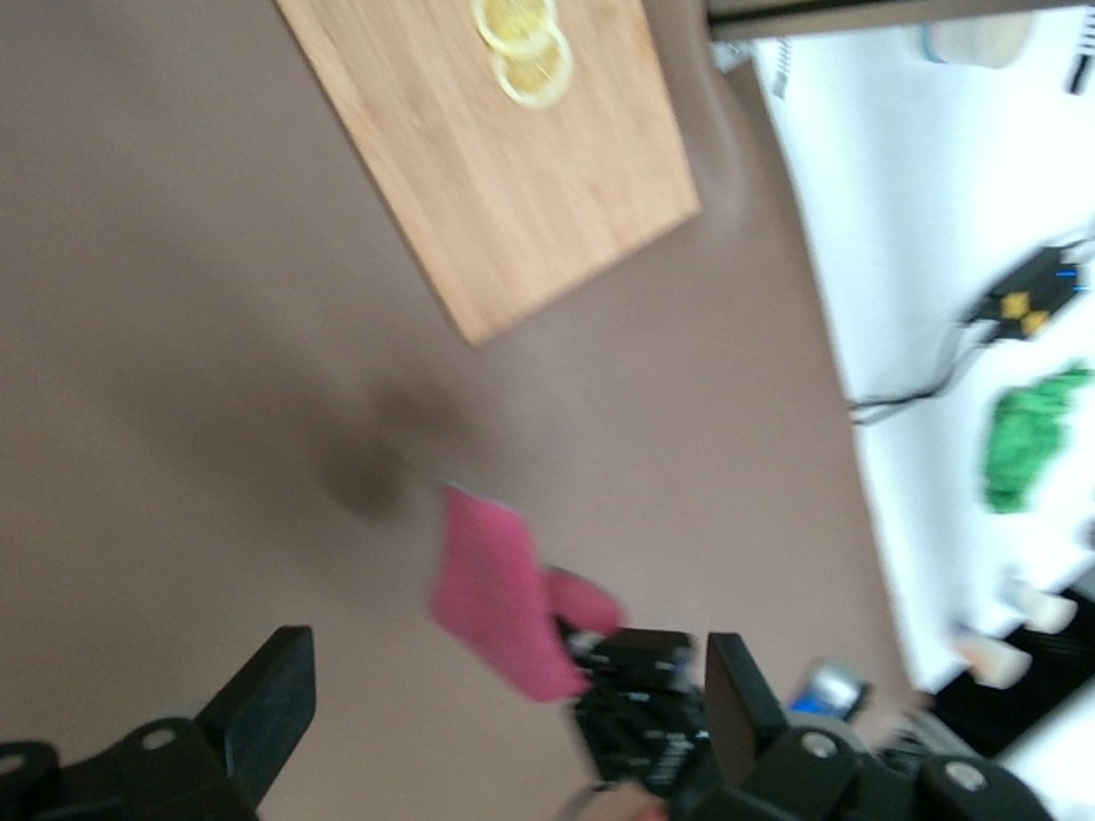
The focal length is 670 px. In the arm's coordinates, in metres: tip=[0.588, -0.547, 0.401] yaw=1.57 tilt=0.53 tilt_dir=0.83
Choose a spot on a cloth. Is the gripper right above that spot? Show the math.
Cloth: at (493, 589)
Going straight down, the gripper lands at: (324, 297)
Offset right in the picture ~ 0.056 m
Offset up in the picture ~ -0.145 m
Picture right, in the arm's axes = (cos(yaw), sin(yaw)) = (cos(1.57), sin(1.57)) = (0.001, 1.000)
Picture up, in the arm's axes = (-sin(yaw), cos(yaw)) = (-1.000, 0.001)
Move = offset right * picture right + offset up * picture up = 0.056 * (0.001, 1.000) + (-0.145) * (-1.000, 0.001) = (0.145, 0.056) m
New position = tip + move = (0.588, -0.547) + (0.145, 0.056) = (0.733, -0.491) m
Distance to move = sqrt(0.145**2 + 0.056**2) = 0.155 m
Lined up (within 0.02 m)? 0.155 >= 0.02, so no
